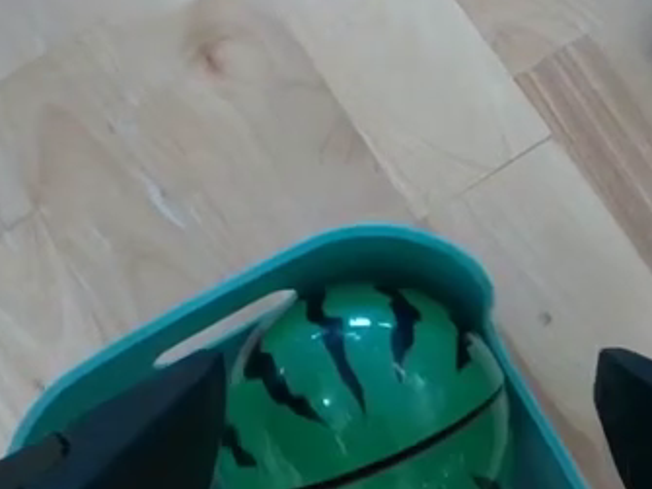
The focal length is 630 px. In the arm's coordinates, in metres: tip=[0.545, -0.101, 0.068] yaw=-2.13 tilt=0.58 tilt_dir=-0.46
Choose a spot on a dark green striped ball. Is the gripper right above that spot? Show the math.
Dark green striped ball: pixel (364, 427)
Going straight down, the gripper lands at: (417, 383)
Gap right in the image: about -0.009 m
Gap up in the image: about -0.008 m
Image right, in the arm's axes = (cos(yaw), sin(yaw)) = (cos(-2.13), sin(-2.13)) = (-0.531, -0.848)
Image up, in the arm's axes = (-sin(yaw), cos(yaw)) = (0.848, -0.531)
Move = gap right * image right + gap up * image up = -0.009 * (-0.531, -0.848) + (-0.008) * (0.848, -0.531) = (-0.002, 0.012) m
Goal = tip + move = (0.545, -0.101) + (-0.002, 0.012) = (0.543, -0.089) m
Length of the move = sqrt((-0.002)^2 + 0.012^2) = 0.012 m
Lined up (within 0.02 m)? 0.012 < 0.02, so yes
